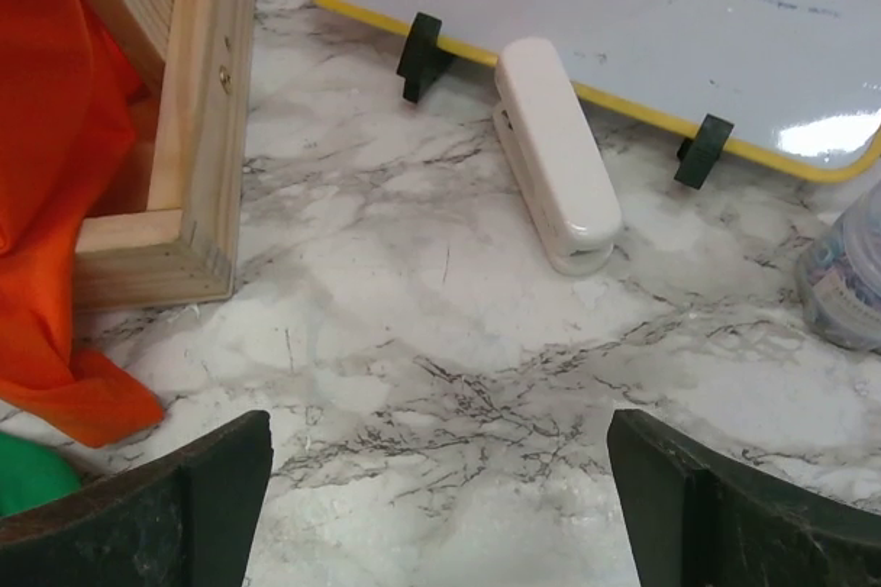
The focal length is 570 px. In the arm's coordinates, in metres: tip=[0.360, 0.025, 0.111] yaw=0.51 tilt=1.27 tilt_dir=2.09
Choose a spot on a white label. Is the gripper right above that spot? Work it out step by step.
White label: at (838, 300)
Going straight down, the gripper lands at: (458, 483)
Offset right in the picture ~ 0.163 m
Offset up in the picture ~ 0.068 m
Picture right, in the arm's axes = (cos(yaw), sin(yaw)) = (cos(0.51), sin(0.51)) = (0.873, 0.488)
Picture up, in the arm's axes = (-sin(yaw), cos(yaw)) = (-0.488, 0.873)
Move = offset right * picture right + offset up * picture up = 0.163 * (0.873, 0.488) + 0.068 * (-0.488, 0.873) = (0.109, 0.139) m
Goal = tip + move = (0.360, 0.025) + (0.109, 0.139) = (0.469, 0.164) m
Distance to move = sqrt(0.109**2 + 0.139**2) = 0.177 m
Lined up (within 0.02 m)? 0.177 >= 0.02, so no
